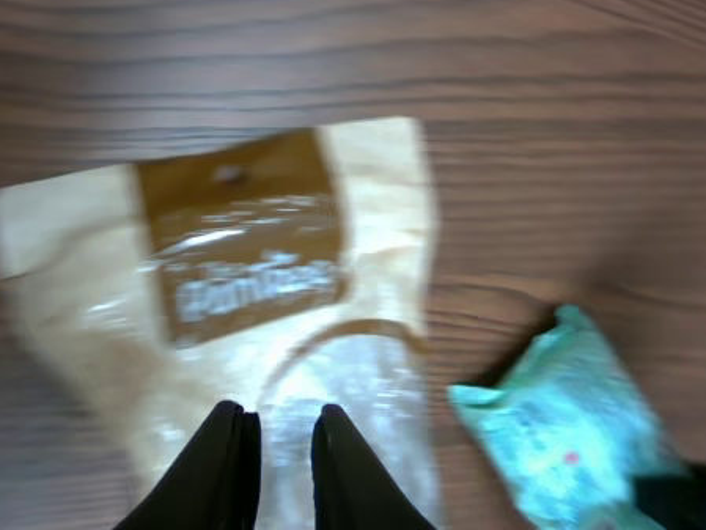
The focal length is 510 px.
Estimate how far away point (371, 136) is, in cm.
19.3
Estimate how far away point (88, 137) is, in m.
0.165
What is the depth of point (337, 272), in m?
0.182
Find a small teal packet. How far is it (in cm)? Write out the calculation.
Position in the image: (565, 426)
Edge pixels: (507, 485), (642, 396)
Span in the image = sqrt((642 - 507)^2 + (485 - 396)^2) = 162 px
True span ≈ 7.5 cm
Distance = focal length * true span / span in the image = 510 * 7.5 / 162 = 23.6 cm
